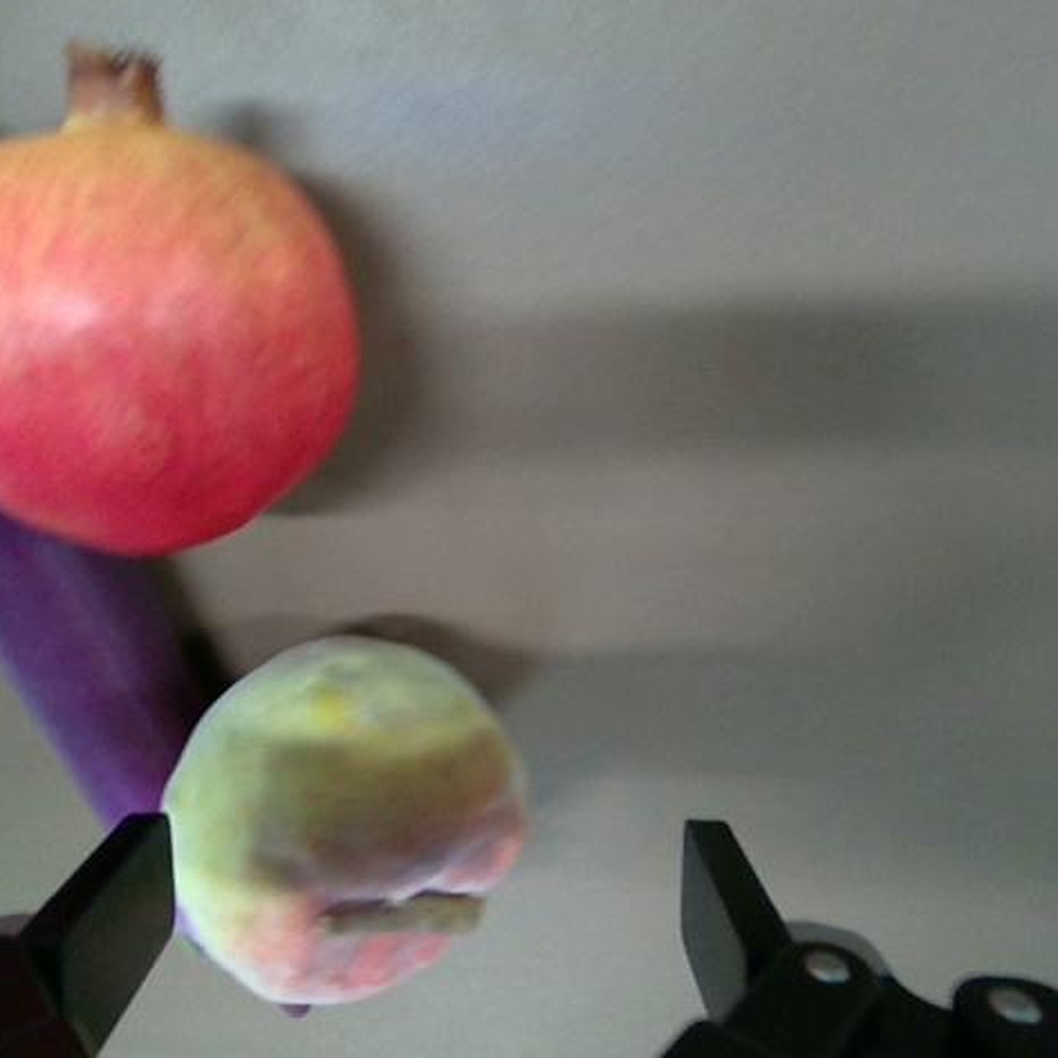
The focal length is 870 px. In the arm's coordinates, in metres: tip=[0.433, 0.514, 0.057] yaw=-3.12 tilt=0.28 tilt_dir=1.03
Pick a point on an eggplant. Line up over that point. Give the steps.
Eggplant: pixel (70, 619)
Going straight down, the gripper lands at: (443, 811)
Gap right in the image ≈ -0.089 m
Gap up in the image ≈ 0.026 m
Image right, in the arm's axes = (cos(yaw), sin(yaw)) = (cos(-3.12), sin(-3.12)) = (-1.000, -0.022)
Image up, in the arm's axes = (-sin(yaw), cos(yaw)) = (0.022, -1.000)
Move = gap right · image right + gap up · image up = -0.089 · (-1.000, -0.022) + 0.026 · (0.022, -1.000) = (0.090, -0.024) m
Goal = tip + move = (0.433, 0.514) + (0.090, -0.024) = (0.523, 0.490) m
Length of the move = √(0.090² + (-0.024)²) = 0.093 m
Lined up before the move (within 0.02 m)? 0.093 ≥ 0.02, so no
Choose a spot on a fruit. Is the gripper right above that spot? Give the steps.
Fruit: pixel (344, 805)
Going straight down, the gripper lands at: (443, 811)
Gap right in the image ≈ -0.018 m
Gap up in the image ≈ 0.005 m
Image right, in the arm's axes = (cos(yaw), sin(yaw)) = (cos(-3.12), sin(-3.12)) = (-1.000, -0.022)
Image up, in the arm's axes = (-sin(yaw), cos(yaw)) = (0.022, -1.000)
Move = gap right · image right + gap up · image up = -0.018 · (-1.000, -0.022) + 0.005 · (0.022, -1.000) = (0.018, -0.005) m
Goal = tip + move = (0.433, 0.514) + (0.018, -0.005) = (0.451, 0.509) m
Length of the move = √(0.018² + (-0.005)²) = 0.019 m
Lined up (within 0.02 m)? 0.019 < 0.02, so yes
